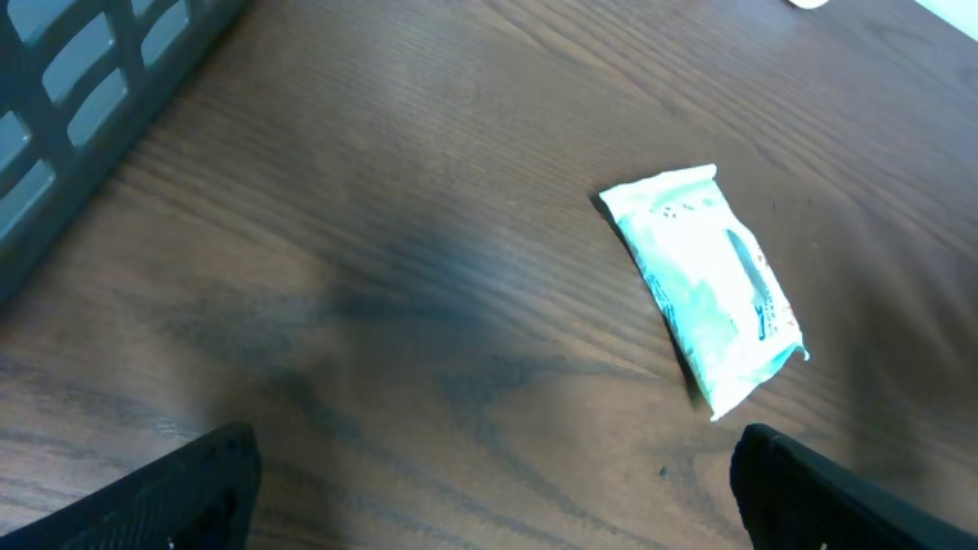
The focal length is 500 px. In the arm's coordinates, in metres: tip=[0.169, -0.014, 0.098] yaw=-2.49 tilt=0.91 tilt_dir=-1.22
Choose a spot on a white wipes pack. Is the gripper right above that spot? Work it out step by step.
White wipes pack: pixel (708, 275)
Where the gripper would land: (387, 466)
Gap right in the picture ≈ 0.144 m
Gap up in the picture ≈ 0.090 m
Picture right, in the arm's axes = (cos(yaw), sin(yaw)) = (cos(-2.49), sin(-2.49)) = (-0.795, -0.606)
Picture up, in the arm's axes = (-sin(yaw), cos(yaw)) = (0.606, -0.795)
Move = gap right × picture right + gap up × picture up = 0.144 × (-0.795, -0.606) + 0.090 × (0.606, -0.795) = (-0.060, -0.159) m
Goal = tip + move = (0.169, -0.014) + (-0.060, -0.159) = (0.109, -0.173) m
Distance to move = √((-0.060)² + (-0.159)²) = 0.170 m
Lined up (within 0.02 m)? 0.170 ≥ 0.02, so no
